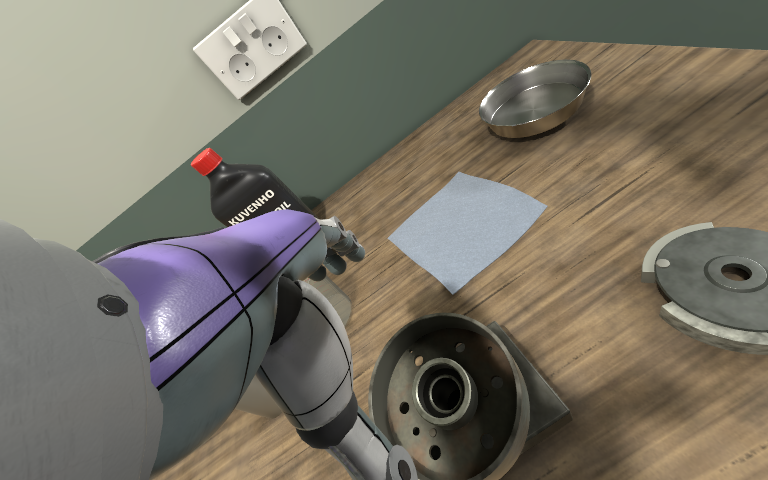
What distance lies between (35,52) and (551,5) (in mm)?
850

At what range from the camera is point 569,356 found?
0.840ft

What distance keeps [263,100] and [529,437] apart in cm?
57.8

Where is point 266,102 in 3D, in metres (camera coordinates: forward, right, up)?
(0.515, -0.204, 0.239)

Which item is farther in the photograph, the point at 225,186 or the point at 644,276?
the point at 225,186

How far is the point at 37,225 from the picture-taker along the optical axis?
498mm

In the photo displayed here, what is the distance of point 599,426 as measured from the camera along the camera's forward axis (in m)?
0.221

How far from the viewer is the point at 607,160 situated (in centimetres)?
35.3

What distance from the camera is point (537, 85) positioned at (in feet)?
1.604

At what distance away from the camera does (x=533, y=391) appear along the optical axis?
0.751 feet

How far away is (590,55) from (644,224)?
360mm

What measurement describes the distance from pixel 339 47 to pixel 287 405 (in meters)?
0.566

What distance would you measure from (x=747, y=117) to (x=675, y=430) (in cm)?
32.3

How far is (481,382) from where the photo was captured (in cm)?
22.4

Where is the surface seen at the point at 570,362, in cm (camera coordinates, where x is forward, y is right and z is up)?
(25.3, 15.9, -10.5)

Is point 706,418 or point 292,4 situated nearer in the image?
point 706,418

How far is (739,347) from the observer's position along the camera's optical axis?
0.203 metres

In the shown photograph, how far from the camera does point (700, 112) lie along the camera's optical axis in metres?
0.330

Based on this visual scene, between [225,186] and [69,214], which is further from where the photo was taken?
[69,214]

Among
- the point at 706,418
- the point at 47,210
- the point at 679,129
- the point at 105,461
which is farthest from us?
the point at 47,210

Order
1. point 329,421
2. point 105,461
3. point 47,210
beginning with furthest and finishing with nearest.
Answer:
point 47,210, point 329,421, point 105,461

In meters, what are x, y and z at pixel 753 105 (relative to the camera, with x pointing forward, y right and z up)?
(0.306, 0.381, 0.139)

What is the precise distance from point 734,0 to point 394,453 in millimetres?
1277
